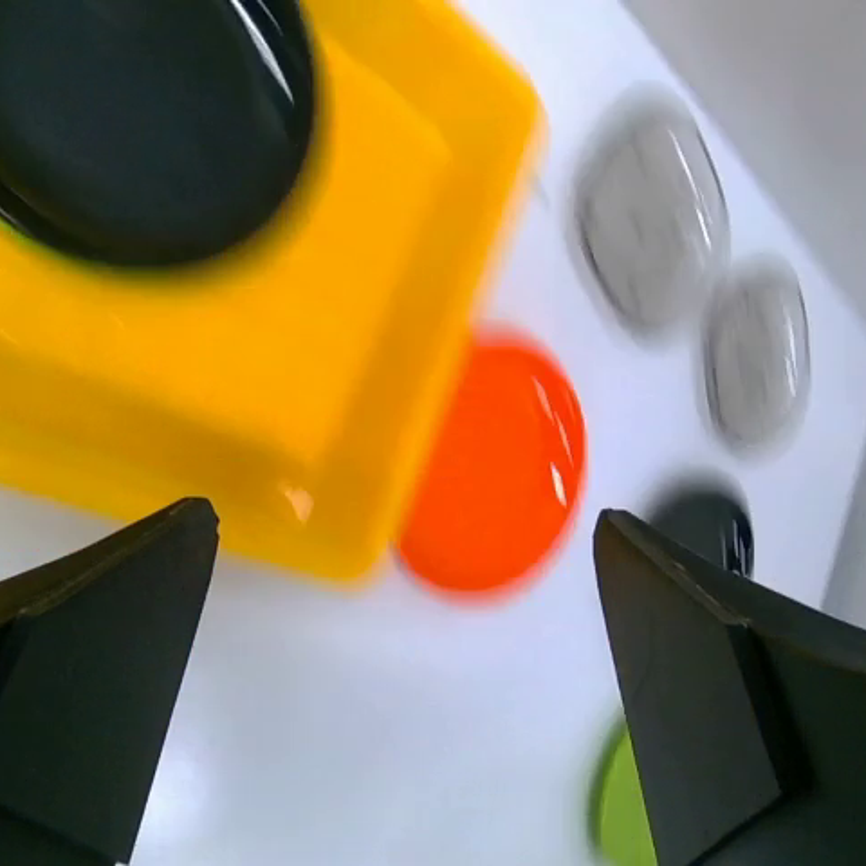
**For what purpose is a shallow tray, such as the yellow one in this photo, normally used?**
It is normally used to hold or carry small items together.

**At what distance from the camera does the point at (x=114, y=118) appear? Report lengths in inches. Answer in JSON.**
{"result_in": 9.9}

**How much further along its pointing direction must the tool tip go to reach the level of the plastic bin at (x=304, y=343)? Report lengths in inches. Answer in JSON.**
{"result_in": 6.4}

**How far must the end effector move forward until its tips are level with the point at (x=502, y=469)? Report lengths in inches. Answer in JSON.**
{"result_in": 6.7}

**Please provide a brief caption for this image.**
Gripper above glossy, colorful rounded objects and tray

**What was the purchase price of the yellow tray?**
The photo cannot tell its price.

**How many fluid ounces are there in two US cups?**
There are 16 US fluid ounces in two US cups.

**What lateral offset do the fingertips have to make up to be aligned with the plastic bin at (x=304, y=343)? Report lengths in inches. Answer in JSON. Positive means right.**
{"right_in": -2.1}

